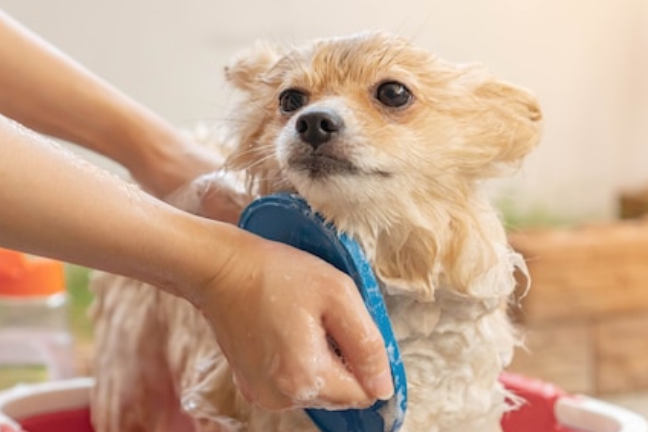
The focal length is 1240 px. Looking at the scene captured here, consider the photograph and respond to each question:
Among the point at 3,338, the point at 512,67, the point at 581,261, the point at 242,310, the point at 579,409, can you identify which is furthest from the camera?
the point at 512,67

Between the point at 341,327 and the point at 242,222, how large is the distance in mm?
113

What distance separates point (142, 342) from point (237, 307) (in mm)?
366

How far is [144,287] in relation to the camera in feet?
3.40

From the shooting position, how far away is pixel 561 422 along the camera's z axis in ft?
3.36

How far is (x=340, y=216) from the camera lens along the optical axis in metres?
0.73

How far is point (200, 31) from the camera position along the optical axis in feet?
6.50

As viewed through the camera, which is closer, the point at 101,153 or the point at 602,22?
the point at 101,153

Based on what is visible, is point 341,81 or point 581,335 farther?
point 581,335

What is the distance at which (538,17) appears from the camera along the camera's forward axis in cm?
222

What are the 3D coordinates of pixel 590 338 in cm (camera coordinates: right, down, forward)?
(40, 18, 185)

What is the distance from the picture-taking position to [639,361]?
1.89 meters

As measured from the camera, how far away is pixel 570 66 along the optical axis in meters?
2.26

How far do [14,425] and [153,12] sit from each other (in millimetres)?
1035

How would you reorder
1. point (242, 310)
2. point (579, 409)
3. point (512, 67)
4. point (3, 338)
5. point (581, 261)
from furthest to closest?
point (512, 67), point (581, 261), point (3, 338), point (579, 409), point (242, 310)

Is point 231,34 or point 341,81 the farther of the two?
point 231,34

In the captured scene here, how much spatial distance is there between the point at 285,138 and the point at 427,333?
0.16 meters

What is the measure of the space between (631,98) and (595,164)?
0.15 m

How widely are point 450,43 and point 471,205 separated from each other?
1.37m

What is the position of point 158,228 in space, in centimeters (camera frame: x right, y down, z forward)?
(-9, 1, 67)

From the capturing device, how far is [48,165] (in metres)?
0.65

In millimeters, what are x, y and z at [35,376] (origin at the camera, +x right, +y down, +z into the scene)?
(-323, 180, 1412)

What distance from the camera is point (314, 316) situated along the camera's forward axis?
0.68 meters
